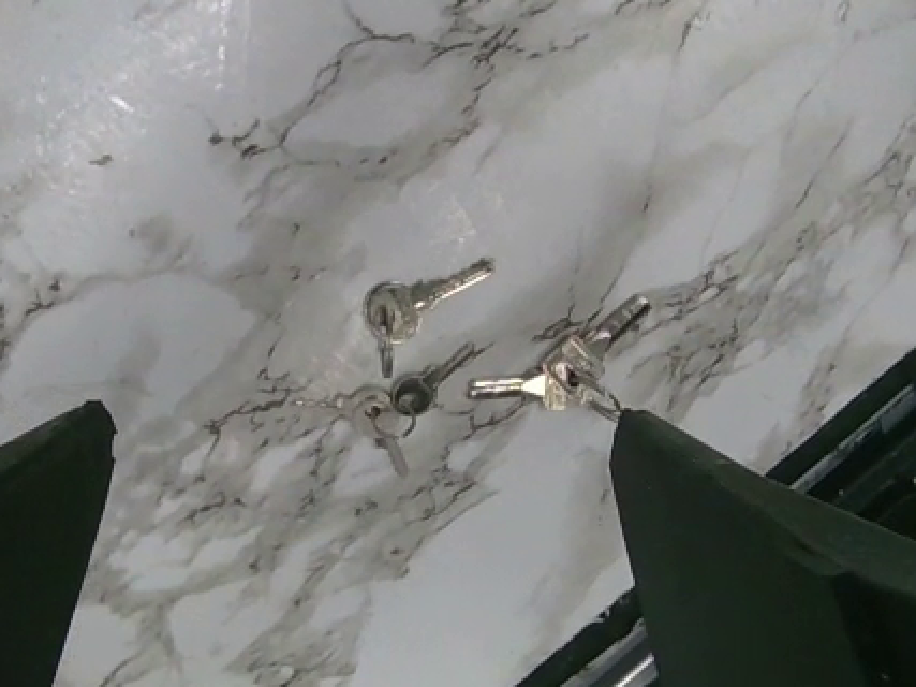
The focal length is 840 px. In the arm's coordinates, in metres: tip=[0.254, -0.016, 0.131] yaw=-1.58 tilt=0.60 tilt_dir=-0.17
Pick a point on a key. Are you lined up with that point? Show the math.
Key: at (417, 391)
Spot straight below the gripper: (335, 282)
Gap right in the image: about 0.026 m
Gap up in the image: about -0.038 m
Image right, in the arm's axes = (cos(yaw), sin(yaw)) = (cos(-1.58), sin(-1.58)) = (-0.009, -1.000)
Image up, in the arm's axes = (-sin(yaw), cos(yaw)) = (1.000, -0.009)
Move = gap right * image right + gap up * image up = 0.026 * (-0.009, -1.000) + (-0.038) * (1.000, -0.009) = (-0.038, -0.026) m
Target = tip + move = (0.254, -0.016) + (-0.038, -0.026) = (0.216, -0.042) m
Length of the move = sqrt((-0.038)^2 + (-0.026)^2) = 0.046 m
Lined up (within 0.02 m)? 0.046 >= 0.02, so no
